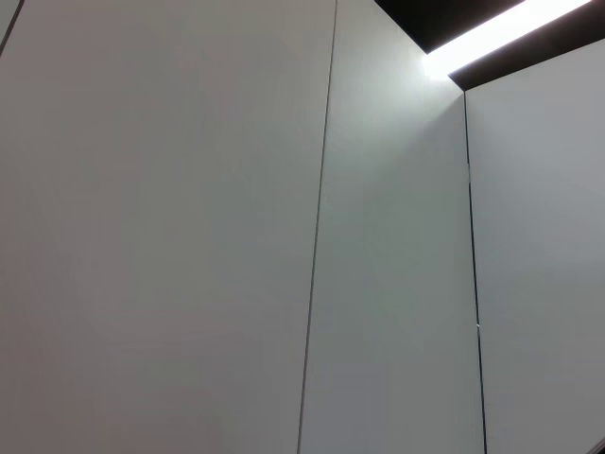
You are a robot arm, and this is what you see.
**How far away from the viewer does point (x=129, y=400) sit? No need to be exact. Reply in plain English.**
It's roughly 514 millimeters from the lens.

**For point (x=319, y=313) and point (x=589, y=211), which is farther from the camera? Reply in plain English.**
That would be point (x=589, y=211).

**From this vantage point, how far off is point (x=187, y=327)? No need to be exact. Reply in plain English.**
Roughly 575 millimeters.

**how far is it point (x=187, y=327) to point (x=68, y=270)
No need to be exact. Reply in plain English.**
Approximately 129 millimeters.

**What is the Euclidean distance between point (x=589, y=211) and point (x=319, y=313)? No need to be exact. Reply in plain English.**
Somewhere around 495 millimeters.

